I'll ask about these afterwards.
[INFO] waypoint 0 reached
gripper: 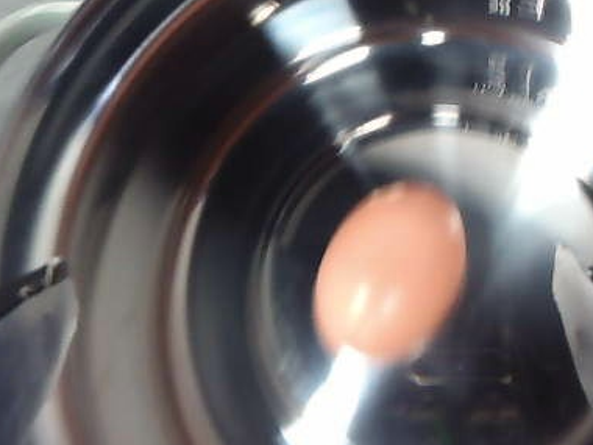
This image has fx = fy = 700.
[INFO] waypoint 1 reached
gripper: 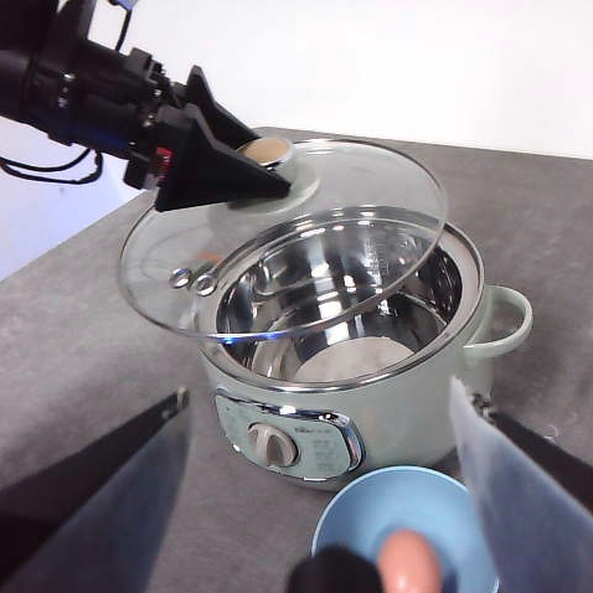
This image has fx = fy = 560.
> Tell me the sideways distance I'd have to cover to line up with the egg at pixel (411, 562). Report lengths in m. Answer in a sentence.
In the left-right direction, the egg at pixel (411, 562) is displaced from the claw by 0.055 metres right.
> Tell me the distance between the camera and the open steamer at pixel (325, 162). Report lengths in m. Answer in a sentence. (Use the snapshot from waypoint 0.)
The estimated depth of the open steamer at pixel (325, 162) from the camera is 0.271 metres.
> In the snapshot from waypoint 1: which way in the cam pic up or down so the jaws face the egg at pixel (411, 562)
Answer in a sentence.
To point straight at the egg at pixel (411, 562), the robot's hand shifts in its camera picture down.
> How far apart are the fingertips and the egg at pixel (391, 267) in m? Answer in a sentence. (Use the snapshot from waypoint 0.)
The gap between the jaw tips and the egg at pixel (391, 267) is about 0.080 metres.
